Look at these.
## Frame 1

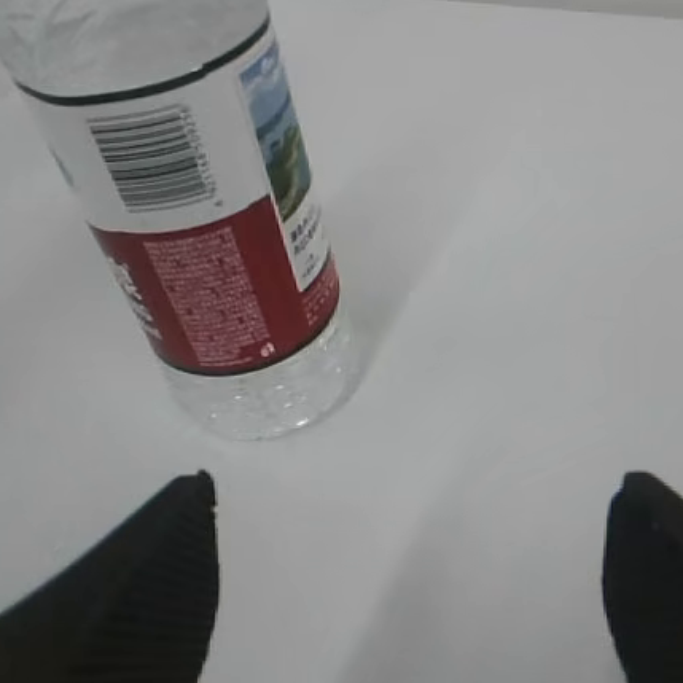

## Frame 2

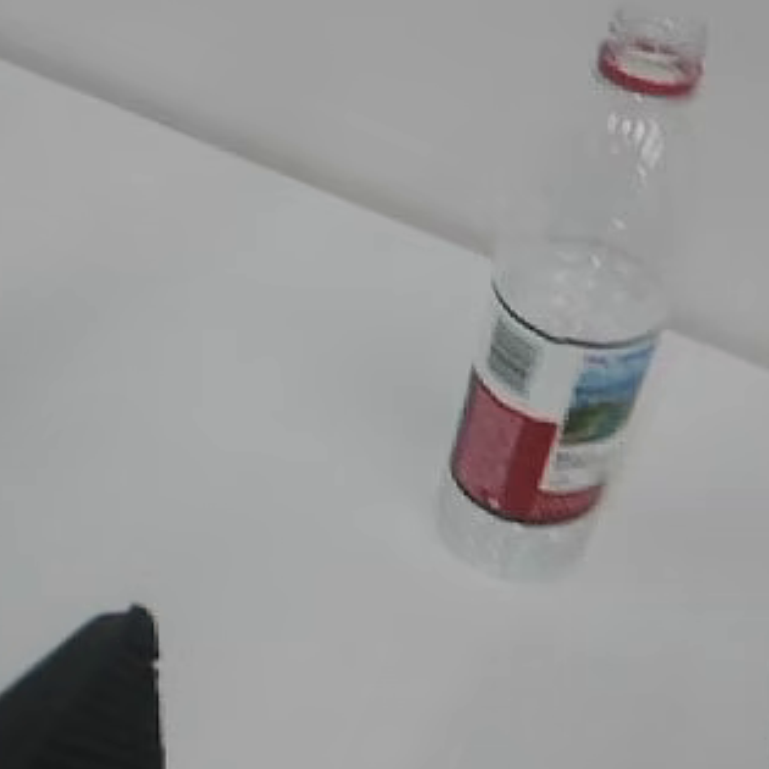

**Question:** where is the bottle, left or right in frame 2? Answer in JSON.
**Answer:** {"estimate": "right"}

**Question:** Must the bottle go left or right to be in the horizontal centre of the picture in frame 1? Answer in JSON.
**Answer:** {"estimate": "right"}

